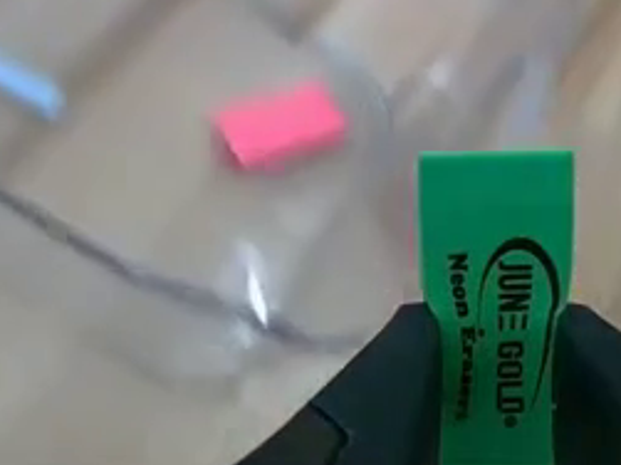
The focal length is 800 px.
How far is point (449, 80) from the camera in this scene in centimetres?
33.5

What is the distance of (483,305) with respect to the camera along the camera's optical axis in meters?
0.10

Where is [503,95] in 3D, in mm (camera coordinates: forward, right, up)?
(343, 85, 60)

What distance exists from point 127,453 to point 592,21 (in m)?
0.29

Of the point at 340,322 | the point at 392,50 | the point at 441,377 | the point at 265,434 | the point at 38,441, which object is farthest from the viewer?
the point at 392,50

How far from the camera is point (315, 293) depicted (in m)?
0.28

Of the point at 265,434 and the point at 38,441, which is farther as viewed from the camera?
the point at 265,434

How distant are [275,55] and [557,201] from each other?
0.23 meters

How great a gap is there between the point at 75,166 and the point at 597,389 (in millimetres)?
218

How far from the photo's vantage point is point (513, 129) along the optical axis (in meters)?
0.34

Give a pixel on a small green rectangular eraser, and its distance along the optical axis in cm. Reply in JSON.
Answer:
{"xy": [496, 312], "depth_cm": 9.8}

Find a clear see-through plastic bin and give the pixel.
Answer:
(164, 260)

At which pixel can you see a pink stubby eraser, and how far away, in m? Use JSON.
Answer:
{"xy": [280, 127], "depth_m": 0.292}

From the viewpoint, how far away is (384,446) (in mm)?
68

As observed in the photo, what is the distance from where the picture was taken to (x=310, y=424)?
0.07 m

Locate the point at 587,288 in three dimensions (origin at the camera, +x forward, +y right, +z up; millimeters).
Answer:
(323, 116, -23)

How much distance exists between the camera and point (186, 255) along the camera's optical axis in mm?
270

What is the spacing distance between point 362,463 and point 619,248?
0.30 metres

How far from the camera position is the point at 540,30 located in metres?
0.37

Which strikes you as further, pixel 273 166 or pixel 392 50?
pixel 392 50
